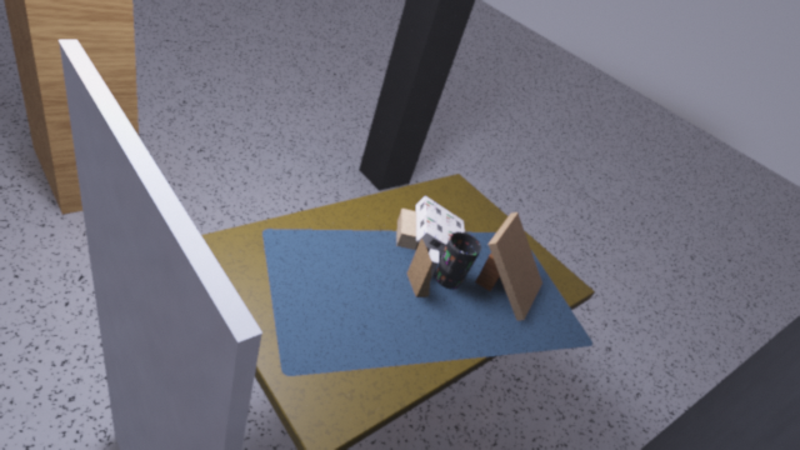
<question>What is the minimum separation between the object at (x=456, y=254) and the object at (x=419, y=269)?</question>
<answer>3.4 centimetres</answer>
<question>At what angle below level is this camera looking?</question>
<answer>37 degrees</answer>
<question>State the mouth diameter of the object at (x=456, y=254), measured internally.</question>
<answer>6.4 centimetres</answer>
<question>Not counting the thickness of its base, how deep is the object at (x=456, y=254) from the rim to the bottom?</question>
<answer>10.4 centimetres</answer>
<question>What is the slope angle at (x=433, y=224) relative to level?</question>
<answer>20 degrees</answer>
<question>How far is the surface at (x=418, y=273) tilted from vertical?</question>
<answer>0 degrees</answer>
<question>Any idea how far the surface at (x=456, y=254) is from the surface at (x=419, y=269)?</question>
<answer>8.2 centimetres</answer>
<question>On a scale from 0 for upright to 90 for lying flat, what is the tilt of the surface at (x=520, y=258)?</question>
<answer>44 degrees</answer>
